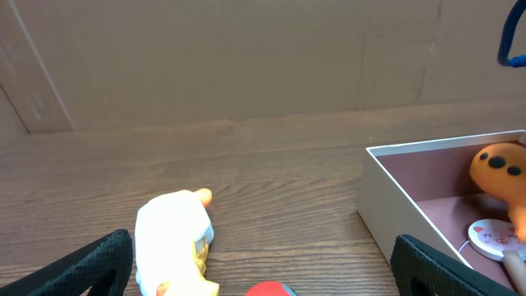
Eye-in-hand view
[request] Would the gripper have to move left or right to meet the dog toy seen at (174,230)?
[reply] To bring the tool in line with the dog toy seen at (174,230), nudge it left.
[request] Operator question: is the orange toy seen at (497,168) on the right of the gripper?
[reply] yes
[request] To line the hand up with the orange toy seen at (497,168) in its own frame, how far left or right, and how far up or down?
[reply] The alignment correction needed for the orange toy seen at (497,168) in gripper coordinates is 229 millimetres to the right and 59 millimetres down.
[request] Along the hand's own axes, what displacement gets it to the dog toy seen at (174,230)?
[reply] In the end effector's own frame, reaching the dog toy seen at (174,230) takes a move of 83 millimetres to the left, 104 millimetres down and 117 millimetres forward.
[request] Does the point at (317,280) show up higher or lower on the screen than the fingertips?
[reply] In the shot, the point at (317,280) appears lower than the fingertips.
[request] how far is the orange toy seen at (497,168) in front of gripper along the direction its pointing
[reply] In the pointing direction, the distance still to close between the jaws and the orange toy seen at (497,168) is 154 millimetres.
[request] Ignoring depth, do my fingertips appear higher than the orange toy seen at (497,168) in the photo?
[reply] No.
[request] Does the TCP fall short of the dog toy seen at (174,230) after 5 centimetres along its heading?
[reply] yes
